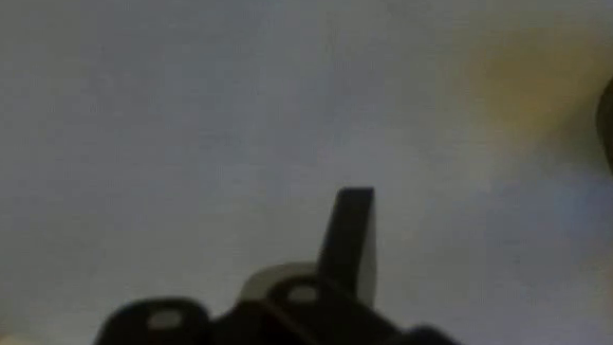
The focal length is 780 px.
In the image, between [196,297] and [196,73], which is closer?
[196,73]

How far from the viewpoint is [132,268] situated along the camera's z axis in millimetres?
318

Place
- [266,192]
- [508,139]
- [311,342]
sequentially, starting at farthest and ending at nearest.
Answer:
1. [266,192]
2. [508,139]
3. [311,342]

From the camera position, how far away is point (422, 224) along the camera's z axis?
28.1cm

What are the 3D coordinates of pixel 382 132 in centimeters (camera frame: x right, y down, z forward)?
(2.7, -1.4, 27.4)

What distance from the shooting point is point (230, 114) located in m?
0.287

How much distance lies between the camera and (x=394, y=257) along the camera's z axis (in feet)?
0.945

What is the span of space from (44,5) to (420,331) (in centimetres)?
23.3

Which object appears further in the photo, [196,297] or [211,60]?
[196,297]

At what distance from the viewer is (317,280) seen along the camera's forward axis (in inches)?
4.80

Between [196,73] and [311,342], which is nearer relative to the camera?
[311,342]

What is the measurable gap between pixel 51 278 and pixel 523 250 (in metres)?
0.184

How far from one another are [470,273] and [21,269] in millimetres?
176

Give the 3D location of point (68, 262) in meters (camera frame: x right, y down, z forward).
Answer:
(-0.090, 0.034, 0.325)

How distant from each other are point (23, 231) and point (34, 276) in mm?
19

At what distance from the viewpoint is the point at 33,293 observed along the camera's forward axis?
334mm

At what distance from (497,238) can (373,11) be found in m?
0.093

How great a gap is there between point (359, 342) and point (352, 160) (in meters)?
0.180

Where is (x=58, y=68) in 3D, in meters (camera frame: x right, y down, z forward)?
(-0.088, -0.039, 0.299)

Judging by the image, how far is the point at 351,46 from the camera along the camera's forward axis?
26.7 centimetres

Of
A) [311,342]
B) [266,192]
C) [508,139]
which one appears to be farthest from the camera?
[266,192]

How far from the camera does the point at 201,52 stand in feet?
0.926

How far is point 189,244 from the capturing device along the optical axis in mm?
308
